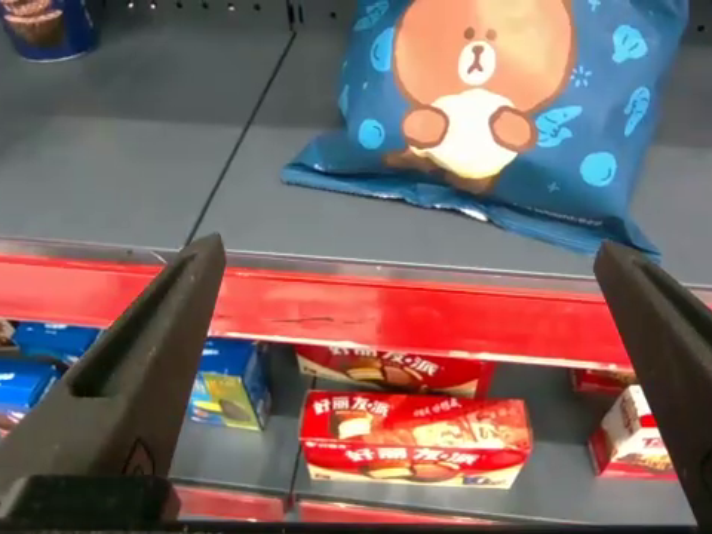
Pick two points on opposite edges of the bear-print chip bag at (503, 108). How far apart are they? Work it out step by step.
Real size ≈ 17.0 cm
Edges: (339, 88), (654, 128)
Size in pixels = sqrt((654 - 339)^2 + (128 - 88)^2) = 318 px
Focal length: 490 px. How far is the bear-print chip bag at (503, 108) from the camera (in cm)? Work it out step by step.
Distance from the camera = focal length * real size / size in pixels = 490 * 17.0 / 318 = 26.2 cm
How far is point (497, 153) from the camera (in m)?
0.257
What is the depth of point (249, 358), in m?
0.550
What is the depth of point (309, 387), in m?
0.655
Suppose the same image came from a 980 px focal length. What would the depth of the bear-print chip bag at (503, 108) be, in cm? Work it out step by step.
Distance from the camera = focal length * real size / size in pixels = 980 * 17.0 / 318 = 52.4 cm
